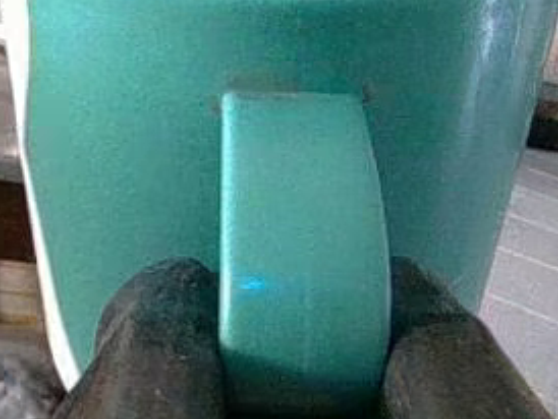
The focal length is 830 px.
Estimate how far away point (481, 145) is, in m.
0.105
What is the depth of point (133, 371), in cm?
6.8
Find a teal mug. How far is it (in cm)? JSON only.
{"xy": [294, 94], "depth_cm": 8.6}
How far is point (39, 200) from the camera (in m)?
0.118
